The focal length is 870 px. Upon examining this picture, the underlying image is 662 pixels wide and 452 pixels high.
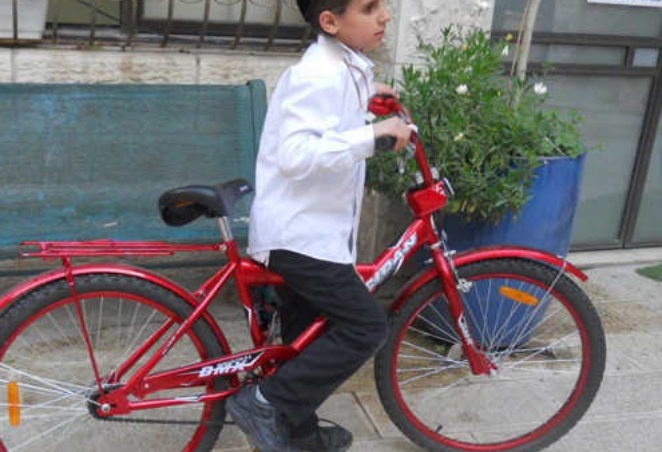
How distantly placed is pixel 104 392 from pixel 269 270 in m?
0.62

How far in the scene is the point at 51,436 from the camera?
119 inches

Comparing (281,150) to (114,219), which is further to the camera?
(114,219)

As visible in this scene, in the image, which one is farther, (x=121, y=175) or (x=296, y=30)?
(x=296, y=30)

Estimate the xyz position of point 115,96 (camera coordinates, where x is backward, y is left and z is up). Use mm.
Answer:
(-3757, 942, 565)

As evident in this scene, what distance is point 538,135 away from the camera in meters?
3.59

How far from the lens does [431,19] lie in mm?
4114

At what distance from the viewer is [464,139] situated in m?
3.45

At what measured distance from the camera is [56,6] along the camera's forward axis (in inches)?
152

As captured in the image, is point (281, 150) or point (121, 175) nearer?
point (281, 150)

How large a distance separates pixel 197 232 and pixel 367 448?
45.4 inches

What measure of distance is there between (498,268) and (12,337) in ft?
5.13

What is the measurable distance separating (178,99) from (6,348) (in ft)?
5.48

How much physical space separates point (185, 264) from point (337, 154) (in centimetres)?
165

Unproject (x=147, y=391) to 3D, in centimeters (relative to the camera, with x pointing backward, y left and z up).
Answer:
(-263, 56, -50)

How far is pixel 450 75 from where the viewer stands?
355cm

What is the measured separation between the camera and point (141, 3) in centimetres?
436

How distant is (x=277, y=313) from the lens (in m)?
2.85

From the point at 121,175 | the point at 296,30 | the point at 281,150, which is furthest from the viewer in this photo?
the point at 296,30

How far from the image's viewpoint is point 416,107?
3591 mm

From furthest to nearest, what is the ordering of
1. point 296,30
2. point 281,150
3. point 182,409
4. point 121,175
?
point 296,30 > point 121,175 > point 182,409 > point 281,150

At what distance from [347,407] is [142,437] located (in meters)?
0.81

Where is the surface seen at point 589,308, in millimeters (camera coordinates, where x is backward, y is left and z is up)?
(-2993, -877, -280)
